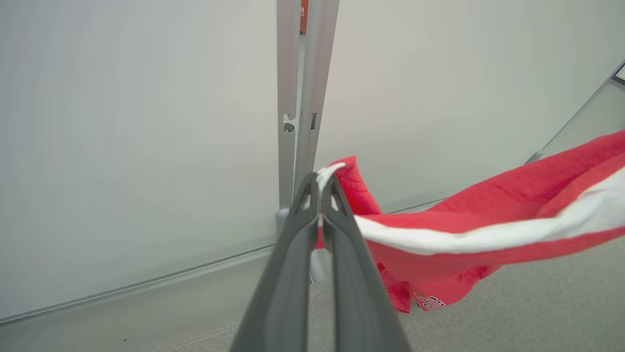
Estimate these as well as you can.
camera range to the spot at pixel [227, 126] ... 37.2 cm
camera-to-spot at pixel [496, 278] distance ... 38.3 cm
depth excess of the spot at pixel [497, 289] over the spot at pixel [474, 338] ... 5.7 cm
